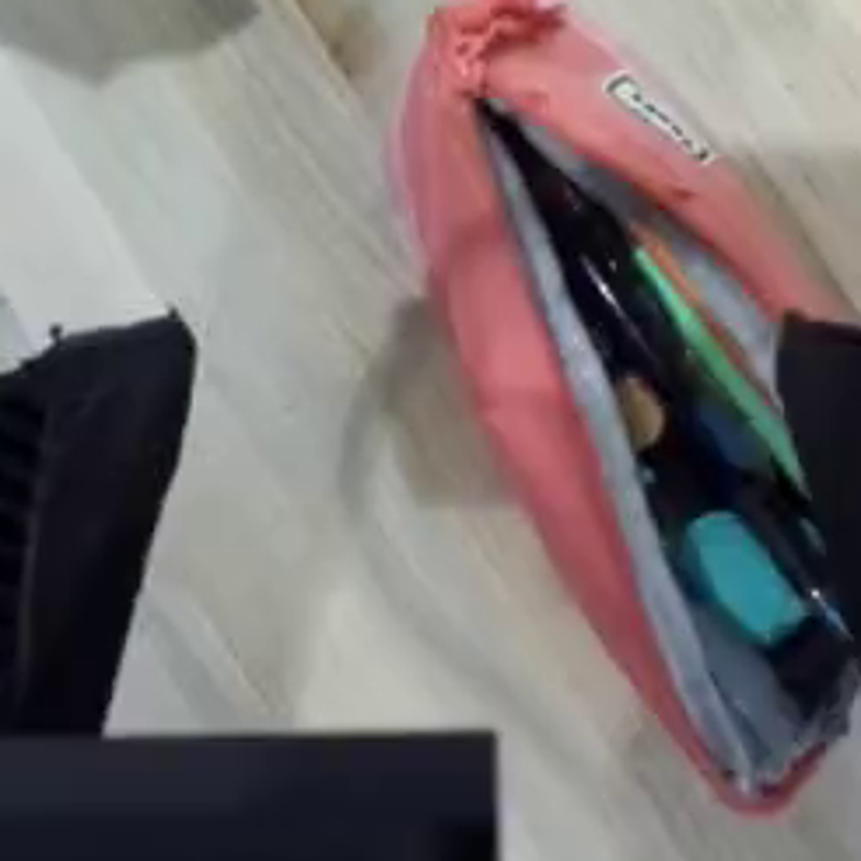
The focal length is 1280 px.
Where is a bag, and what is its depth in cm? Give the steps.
Pixel: (621, 281)
Endpoints: (473, 2), (846, 715)
Span in the image = sqrt((846 - 473)**2 + (715 - 2)**2) = 805 px
Real span ~ 21.7 cm
Distance = focal length * real span / span in the image = 1280 * 21.7 / 805 = 34.5 cm
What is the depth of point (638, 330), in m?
0.36
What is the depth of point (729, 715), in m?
0.32
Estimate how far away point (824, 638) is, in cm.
35.8
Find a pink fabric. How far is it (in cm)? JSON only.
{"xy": [512, 54], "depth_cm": 31.7}
